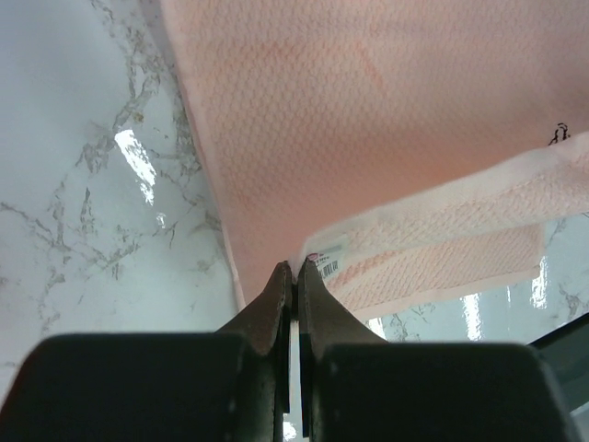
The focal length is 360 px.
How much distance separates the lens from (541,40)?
22.3cm

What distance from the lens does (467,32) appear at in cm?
20.9

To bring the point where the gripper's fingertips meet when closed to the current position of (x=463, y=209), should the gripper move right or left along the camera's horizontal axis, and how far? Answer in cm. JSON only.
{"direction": "right", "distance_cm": 7.3}

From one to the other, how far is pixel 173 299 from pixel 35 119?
119 millimetres

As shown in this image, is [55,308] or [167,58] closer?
[167,58]

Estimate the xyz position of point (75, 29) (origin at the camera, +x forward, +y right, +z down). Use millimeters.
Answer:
(161, -101, -87)

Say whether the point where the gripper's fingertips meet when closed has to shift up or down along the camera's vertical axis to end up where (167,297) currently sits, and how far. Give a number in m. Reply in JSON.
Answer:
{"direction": "down", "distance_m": 0.027}

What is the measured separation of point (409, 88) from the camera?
0.210 meters

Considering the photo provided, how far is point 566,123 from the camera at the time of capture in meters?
0.243

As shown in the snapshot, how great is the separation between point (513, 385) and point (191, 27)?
19.2 cm

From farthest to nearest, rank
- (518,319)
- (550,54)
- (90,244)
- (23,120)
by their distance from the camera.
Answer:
(518,319) > (550,54) > (90,244) > (23,120)

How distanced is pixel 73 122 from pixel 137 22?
57mm

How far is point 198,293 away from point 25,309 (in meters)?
0.093

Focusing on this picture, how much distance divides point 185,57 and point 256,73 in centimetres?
3.5

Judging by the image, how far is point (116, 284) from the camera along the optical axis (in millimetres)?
207

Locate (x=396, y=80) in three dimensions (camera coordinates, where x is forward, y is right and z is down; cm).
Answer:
(20.7, 5.5, -8.2)

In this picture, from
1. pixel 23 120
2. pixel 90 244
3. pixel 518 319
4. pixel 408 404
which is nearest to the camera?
pixel 408 404

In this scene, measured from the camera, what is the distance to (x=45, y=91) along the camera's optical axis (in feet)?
0.544

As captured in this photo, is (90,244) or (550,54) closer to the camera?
(90,244)

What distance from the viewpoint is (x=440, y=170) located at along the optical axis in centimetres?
22.7

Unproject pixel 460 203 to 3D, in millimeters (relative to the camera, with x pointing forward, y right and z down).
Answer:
(155, 69, -8)

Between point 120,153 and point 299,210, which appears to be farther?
point 299,210

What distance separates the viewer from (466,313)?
29.5 centimetres

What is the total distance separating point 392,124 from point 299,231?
0.084m

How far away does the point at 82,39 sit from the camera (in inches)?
6.41

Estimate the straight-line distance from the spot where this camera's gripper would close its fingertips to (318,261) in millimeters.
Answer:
10

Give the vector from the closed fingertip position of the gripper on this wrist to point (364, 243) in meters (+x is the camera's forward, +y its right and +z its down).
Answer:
(0.007, 0.030, -0.009)
